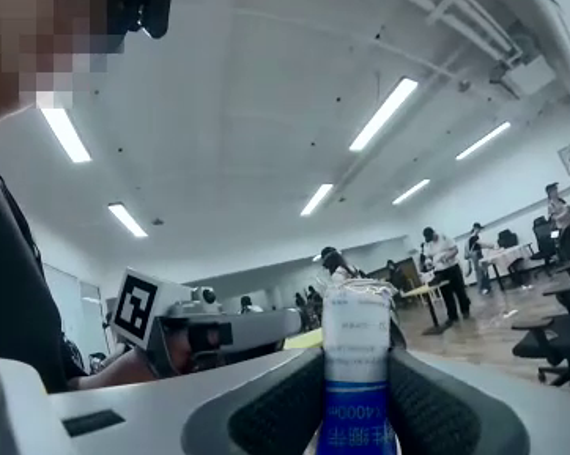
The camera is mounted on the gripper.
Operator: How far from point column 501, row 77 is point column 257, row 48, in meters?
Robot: 3.0
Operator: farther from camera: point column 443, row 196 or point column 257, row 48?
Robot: point column 443, row 196
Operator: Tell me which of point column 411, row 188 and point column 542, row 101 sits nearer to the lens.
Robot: point column 542, row 101
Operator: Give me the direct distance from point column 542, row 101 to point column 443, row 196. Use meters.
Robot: 3.1
